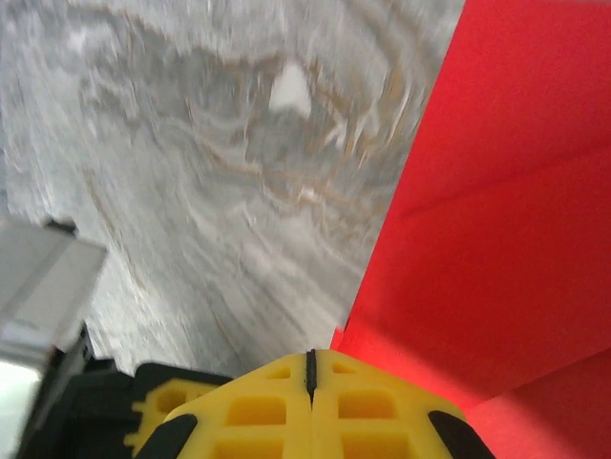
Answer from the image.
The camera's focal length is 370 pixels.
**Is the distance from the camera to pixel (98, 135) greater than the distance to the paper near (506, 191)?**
yes

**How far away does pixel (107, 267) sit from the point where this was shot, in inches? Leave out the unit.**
10.8

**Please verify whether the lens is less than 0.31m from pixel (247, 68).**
yes

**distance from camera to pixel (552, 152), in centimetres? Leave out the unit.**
7.3

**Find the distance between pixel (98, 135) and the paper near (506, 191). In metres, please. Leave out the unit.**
0.265

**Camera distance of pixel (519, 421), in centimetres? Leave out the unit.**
8.2

